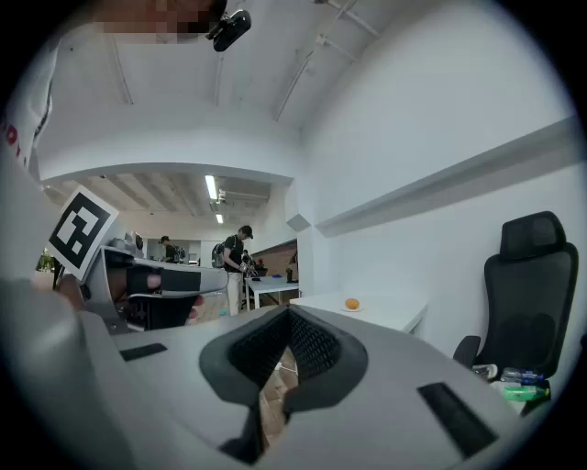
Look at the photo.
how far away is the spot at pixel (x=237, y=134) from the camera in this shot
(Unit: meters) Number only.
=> 1.51
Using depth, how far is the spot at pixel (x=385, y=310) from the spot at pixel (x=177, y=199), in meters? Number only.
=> 6.40
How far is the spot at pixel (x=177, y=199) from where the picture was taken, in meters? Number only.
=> 4.32
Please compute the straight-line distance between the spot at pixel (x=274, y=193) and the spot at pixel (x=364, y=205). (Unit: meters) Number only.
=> 2.57
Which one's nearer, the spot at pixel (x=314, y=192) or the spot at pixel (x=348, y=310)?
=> spot at pixel (x=348, y=310)
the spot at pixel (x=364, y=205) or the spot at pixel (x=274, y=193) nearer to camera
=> spot at pixel (x=364, y=205)
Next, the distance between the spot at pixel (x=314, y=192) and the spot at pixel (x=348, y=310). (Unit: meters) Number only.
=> 1.30
